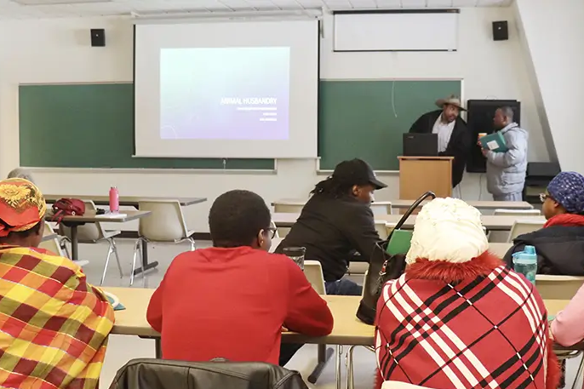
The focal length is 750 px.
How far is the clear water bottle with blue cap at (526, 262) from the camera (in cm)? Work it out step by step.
Endpoints: (531, 245), (531, 283)
Real span ~ 13.2 cm
Span in the image = 283 - 245 = 38 px
Depth = focal length * real span / span in the image = 750 * 13.2 / 38 = 260.5 cm
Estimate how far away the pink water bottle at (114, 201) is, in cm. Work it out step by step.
Endpoints: (114, 186), (113, 213)
Real span ~ 22.5 cm
Span in the image = sqrt((114 - 113)**2 + (213 - 186)**2) = 27 px
Depth = focal length * real span / span in the image = 750 * 22.5 / 27 = 625.0 cm
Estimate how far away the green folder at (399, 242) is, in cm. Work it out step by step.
Endpoints: (388, 242), (410, 242)
Real span ~ 7.0 cm
Span in the image = 410 - 388 = 22 px
Depth = focal length * real span / span in the image = 750 * 7.0 / 22 = 238.6 cm
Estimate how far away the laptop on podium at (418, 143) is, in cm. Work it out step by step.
Endpoints: (402, 144), (437, 144)
Real span ~ 39.2 cm
Span in the image = 437 - 402 = 35 px
Depth = focal length * real span / span in the image = 750 * 39.2 / 35 = 840.0 cm
